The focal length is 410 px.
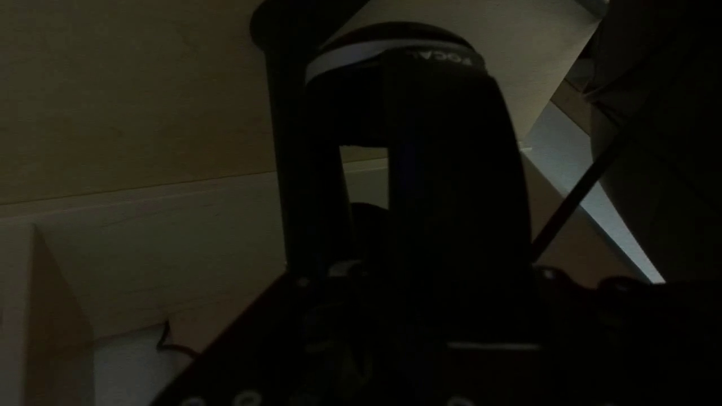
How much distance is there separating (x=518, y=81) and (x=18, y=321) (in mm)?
540

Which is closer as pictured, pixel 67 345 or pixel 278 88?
pixel 278 88

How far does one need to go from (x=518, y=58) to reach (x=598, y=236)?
0.866ft

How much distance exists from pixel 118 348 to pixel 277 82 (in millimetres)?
473

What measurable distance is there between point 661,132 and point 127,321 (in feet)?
1.988

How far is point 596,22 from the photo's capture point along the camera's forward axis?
0.467m

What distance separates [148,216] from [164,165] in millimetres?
64

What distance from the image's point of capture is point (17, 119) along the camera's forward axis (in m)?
0.309

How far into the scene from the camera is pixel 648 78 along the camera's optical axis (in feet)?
0.801

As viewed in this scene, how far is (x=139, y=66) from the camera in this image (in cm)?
31.3

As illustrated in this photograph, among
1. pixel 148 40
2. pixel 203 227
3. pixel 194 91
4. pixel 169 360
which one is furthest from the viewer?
pixel 169 360

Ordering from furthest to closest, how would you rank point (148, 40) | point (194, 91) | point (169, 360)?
1. point (169, 360)
2. point (194, 91)
3. point (148, 40)

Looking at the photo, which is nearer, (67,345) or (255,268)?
(67,345)

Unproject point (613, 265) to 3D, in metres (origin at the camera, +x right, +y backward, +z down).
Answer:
(0.322, -0.530, 0.077)

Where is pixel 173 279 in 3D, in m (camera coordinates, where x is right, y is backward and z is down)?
(-0.236, -0.520, 0.093)

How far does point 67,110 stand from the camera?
31.9cm

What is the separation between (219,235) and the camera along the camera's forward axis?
48.9cm

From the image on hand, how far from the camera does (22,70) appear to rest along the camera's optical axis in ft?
0.936

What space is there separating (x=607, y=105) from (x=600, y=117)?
1.7 centimetres

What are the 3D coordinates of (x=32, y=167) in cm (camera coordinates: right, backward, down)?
(-27.3, -34.4, -3.1)

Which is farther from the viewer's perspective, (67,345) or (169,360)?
(169,360)

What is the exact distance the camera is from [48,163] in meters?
0.346

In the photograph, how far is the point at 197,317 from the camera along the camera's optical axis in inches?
23.04
